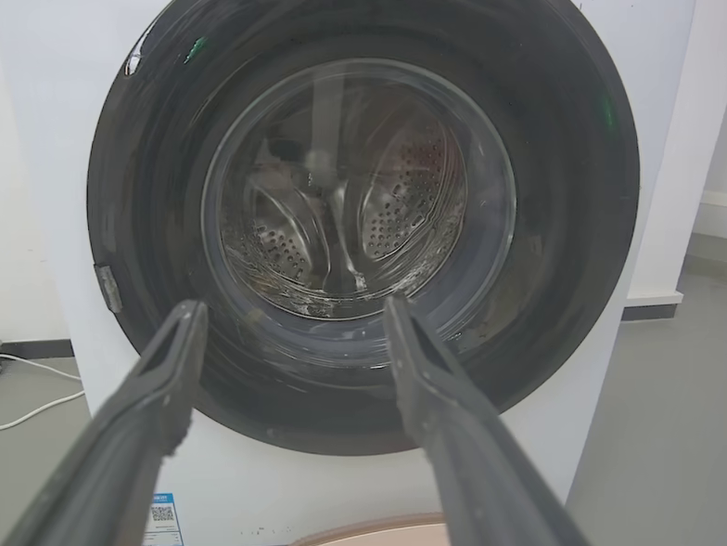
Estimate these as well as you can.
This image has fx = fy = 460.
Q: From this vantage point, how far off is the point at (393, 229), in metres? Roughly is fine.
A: about 0.52 m
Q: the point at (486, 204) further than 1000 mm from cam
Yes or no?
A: no
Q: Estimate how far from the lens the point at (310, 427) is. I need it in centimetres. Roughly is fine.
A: about 49 cm
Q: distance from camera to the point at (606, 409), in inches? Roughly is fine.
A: about 38 in
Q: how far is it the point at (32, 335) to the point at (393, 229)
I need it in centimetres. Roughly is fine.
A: about 102 cm
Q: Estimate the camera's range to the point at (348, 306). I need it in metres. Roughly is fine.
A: about 0.54 m
